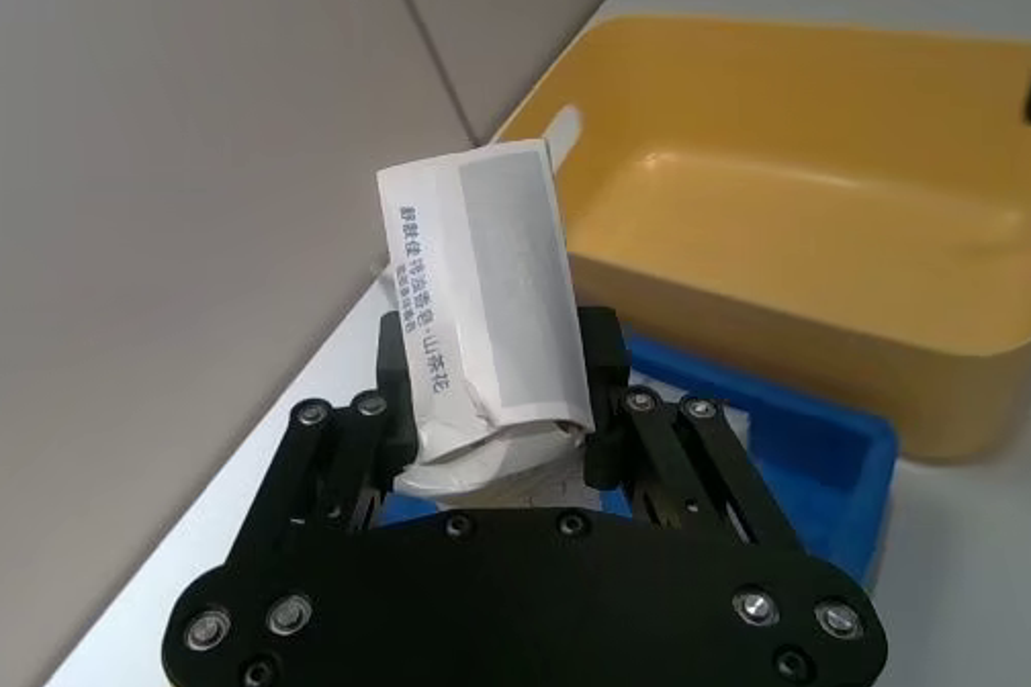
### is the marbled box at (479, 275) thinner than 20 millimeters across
no

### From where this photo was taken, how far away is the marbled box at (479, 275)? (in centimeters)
16 centimeters

